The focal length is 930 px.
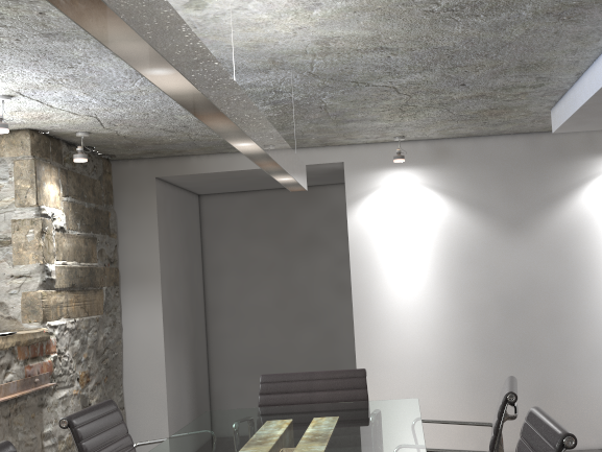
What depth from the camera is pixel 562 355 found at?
608 cm

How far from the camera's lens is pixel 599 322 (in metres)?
6.06

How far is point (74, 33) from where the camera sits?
333cm

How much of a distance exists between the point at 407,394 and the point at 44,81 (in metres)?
3.29

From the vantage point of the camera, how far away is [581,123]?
502cm

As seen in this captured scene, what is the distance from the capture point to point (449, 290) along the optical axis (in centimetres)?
618

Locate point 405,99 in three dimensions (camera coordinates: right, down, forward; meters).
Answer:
(0.54, -0.66, 4.80)

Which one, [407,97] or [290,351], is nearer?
[407,97]

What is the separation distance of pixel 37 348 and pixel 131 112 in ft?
4.31

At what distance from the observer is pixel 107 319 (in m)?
6.13

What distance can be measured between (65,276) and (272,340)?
262 cm

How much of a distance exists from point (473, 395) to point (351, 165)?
1755 mm

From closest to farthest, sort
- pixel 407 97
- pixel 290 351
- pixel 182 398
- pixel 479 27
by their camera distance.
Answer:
pixel 479 27 → pixel 407 97 → pixel 182 398 → pixel 290 351

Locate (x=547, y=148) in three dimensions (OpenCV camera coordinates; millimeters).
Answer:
(1668, -525, 6163)

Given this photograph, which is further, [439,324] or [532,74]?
[439,324]

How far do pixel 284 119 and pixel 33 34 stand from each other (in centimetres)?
208

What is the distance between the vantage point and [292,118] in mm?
5199

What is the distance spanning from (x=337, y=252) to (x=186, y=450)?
4660mm

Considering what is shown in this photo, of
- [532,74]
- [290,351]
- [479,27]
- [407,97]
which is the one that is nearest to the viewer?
[479,27]

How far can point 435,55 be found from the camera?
388 centimetres

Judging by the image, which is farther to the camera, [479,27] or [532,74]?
[532,74]

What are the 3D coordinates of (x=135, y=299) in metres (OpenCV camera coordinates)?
(-1.12, 0.50, 6.40)

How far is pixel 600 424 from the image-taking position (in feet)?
19.8
